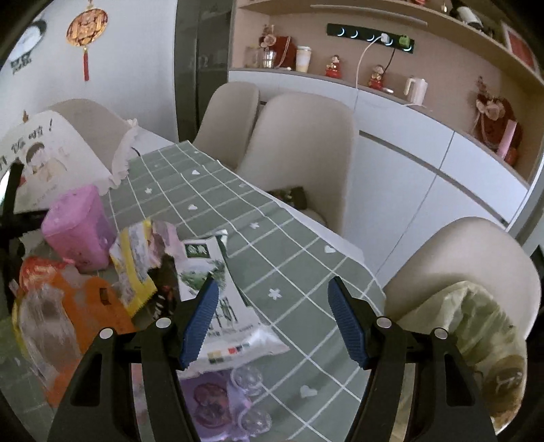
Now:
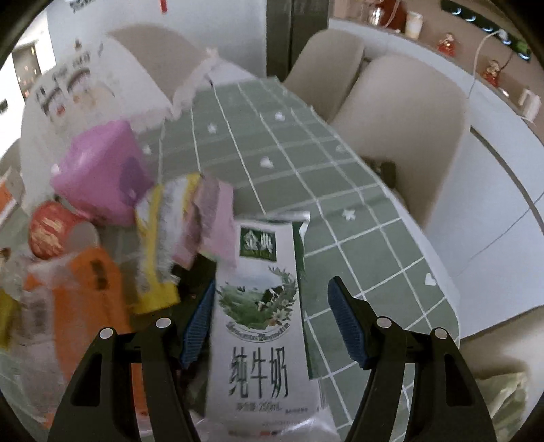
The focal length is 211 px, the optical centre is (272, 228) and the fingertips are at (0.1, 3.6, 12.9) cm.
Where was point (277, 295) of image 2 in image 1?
[214, 273]
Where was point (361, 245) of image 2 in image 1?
[267, 240]
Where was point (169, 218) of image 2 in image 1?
[138, 247]
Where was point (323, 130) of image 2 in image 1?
[229, 174]
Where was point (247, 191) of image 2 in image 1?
[182, 227]
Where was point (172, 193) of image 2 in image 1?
[135, 233]
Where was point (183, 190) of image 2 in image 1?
[142, 230]
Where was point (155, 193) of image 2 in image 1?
[124, 236]
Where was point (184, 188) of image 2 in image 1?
[142, 228]
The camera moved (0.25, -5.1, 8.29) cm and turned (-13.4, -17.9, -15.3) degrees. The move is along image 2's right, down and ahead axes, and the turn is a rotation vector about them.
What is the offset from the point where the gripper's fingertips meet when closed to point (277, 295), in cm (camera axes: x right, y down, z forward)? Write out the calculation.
In image 1: (214, 273)
Lens distortion: small
Corrected for the turn = (214, 273) rotated by (13.4, 17.9, 15.3) degrees = (278, 215)
Disparity in y = 215 − 295 = -80 px
Pixels from centre = 215 − 228 = -13 px
Depth = (focal length × move down − pixels from centre × move ahead) / disparity = (211 × (-5.1) − (-13) × 8.29) / (-80) = (-1076.1 − (-107.77)) / (-80) = -968.33 / (-80) = 12.1 cm
Right of the camera = (x − centre x) × depth / focal length = (277 − 272) × 12.1 / 211 = 0.3 cm
Down from the camera = (y − centre y) × depth / focal length = (295 − 228) × 12.1 / 211 = 3.8 cm
Offset = (right, down, depth) − fingertips = (0.3, 3.8, 12.1) − (0.1, 3.6, 12.9) = (0.2, 0.2, -0.8) cm
Between the fingers? yes
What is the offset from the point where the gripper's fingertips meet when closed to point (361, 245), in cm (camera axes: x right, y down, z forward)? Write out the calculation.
In image 1: (267, 240)
Lens distortion: small
Corrected for the turn = (267, 240) rotated by (13.4, 17.9, 15.3) degrees = (338, 197)
Disparity in y = 197 − 245 = -48 px
Pixels from centre = 197 − 228 = -31 px
Depth = (focal length × move down − pixels from centre × move ahead) / disparity = (211 × (-5.1) − (-31) × 8.29) / (-48) = (-1076.1 − (-256.99)) / (-48) = -819.11 / (-48) = 17.1 cm
Right of the camera ≈ 7.7 cm
Down from the camera ≈ 1.5 cm
Offset = (right, down, depth) − fingertips = (7.7, 1.5, 17.1) − (0.1, 3.6, 12.9) = (7.6, -2.1, 4.2) cm
Between the fingers? no
